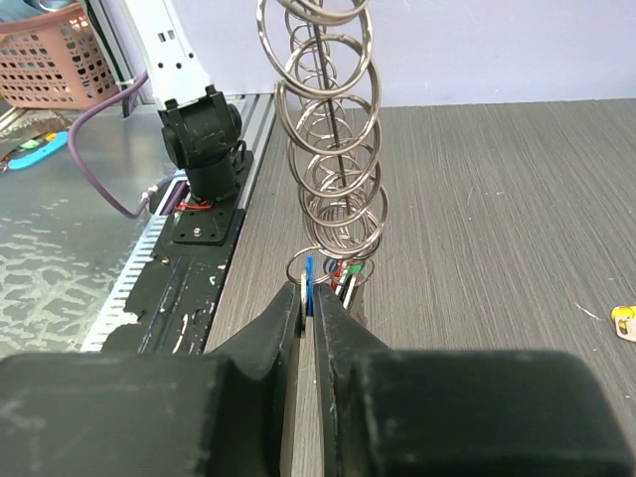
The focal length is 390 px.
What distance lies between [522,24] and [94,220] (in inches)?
28.65

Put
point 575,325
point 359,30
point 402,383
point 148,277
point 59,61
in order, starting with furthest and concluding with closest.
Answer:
point 59,61
point 359,30
point 148,277
point 575,325
point 402,383

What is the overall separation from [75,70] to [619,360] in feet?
2.992

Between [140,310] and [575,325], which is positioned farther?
[140,310]

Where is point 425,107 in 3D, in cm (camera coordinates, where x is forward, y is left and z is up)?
(68.1, -19.8, 23.7)

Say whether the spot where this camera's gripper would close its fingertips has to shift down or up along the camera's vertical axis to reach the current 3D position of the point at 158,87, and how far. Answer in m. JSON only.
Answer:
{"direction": "up", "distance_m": 0.183}

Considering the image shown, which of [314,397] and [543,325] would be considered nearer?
[314,397]

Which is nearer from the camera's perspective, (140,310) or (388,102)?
(140,310)

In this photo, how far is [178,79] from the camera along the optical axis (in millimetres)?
415

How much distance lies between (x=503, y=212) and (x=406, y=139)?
0.202m

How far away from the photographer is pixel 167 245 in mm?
489

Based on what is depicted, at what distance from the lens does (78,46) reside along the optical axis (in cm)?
70.9

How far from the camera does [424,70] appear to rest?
2.276ft

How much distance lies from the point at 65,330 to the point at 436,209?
45.3 centimetres

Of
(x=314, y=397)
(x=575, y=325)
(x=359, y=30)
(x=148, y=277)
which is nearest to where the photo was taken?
(x=314, y=397)

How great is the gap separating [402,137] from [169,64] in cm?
36.4

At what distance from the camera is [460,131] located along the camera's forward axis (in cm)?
61.7

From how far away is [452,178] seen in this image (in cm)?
53.8

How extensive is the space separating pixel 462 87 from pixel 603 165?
0.929 feet

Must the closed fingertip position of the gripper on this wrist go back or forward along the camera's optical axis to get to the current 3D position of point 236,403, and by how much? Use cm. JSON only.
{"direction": "back", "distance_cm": 10.2}

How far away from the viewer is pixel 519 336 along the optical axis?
0.367 m

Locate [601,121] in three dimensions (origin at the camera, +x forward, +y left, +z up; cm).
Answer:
(60.3, -45.2, 18.9)

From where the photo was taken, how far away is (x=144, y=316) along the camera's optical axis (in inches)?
16.39

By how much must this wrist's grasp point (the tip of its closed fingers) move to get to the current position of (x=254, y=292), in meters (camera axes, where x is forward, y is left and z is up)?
(0.282, 0.062, -0.037)

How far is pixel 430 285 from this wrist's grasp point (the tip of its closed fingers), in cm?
29.8

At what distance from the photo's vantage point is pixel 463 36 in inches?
25.59

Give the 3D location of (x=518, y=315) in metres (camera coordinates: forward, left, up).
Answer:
(0.382, -0.203, -0.071)
